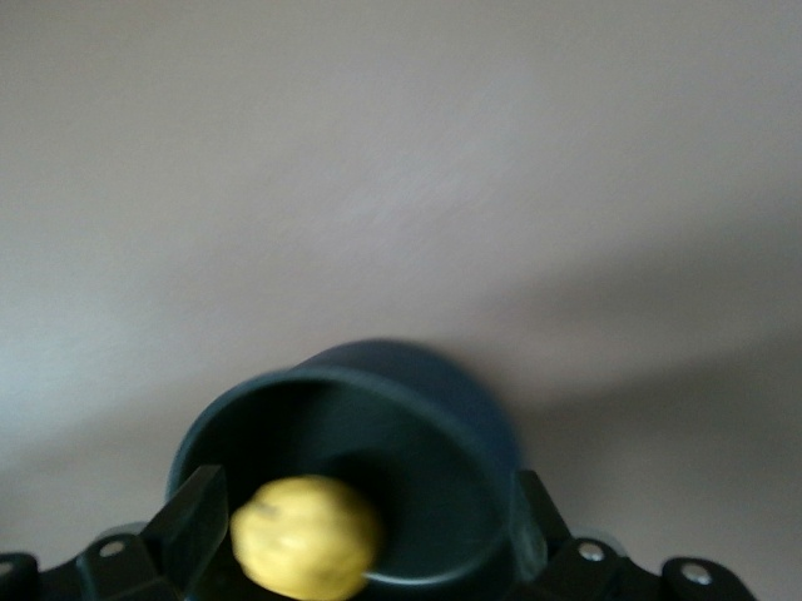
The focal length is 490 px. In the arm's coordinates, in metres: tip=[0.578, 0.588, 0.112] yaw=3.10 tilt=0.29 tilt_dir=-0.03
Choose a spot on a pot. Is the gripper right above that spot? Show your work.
Pot: at (476, 438)
Going straight down, the gripper lands at: (439, 388)
Gap right in the image ~ 0.028 m
Gap up in the image ~ -0.005 m
Image right, in the arm's axes = (cos(yaw), sin(yaw)) = (cos(3.10), sin(3.10)) = (-0.999, 0.042)
Image up, in the arm's axes = (-sin(yaw), cos(yaw)) = (-0.042, -0.999)
Move = gap right * image right + gap up * image up = 0.028 * (-0.999, 0.042) + (-0.005) * (-0.042, -0.999) = (-0.028, 0.006) m
New position = tip + move = (0.578, 0.588) + (-0.028, 0.006) = (0.550, 0.594) m
Length of the move = sqrt((-0.028)**2 + 0.006**2) = 0.029 m
Lined up (within 0.02 m)? 0.029 >= 0.02, so no
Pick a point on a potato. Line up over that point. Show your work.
Potato: at (303, 537)
Going straight down, the gripper lands at: (439, 388)
Gap right in the image ~ -0.046 m
Gap up in the image ~ -0.051 m
Image right, in the arm's axes = (cos(yaw), sin(yaw)) = (cos(3.10), sin(3.10)) = (-0.999, 0.042)
Image up, in the arm's axes = (-sin(yaw), cos(yaw)) = (-0.042, -0.999)
Move = gap right * image right + gap up * image up = -0.046 * (-0.999, 0.042) + (-0.051) * (-0.042, -0.999) = (0.048, 0.049) m
New position = tip + move = (0.578, 0.588) + (0.048, 0.049) = (0.626, 0.637) m
Length of the move = sqrt(0.048**2 + 0.049**2) = 0.069 m
Already lined up (within 0.02 m)? 0.069 >= 0.02, so no
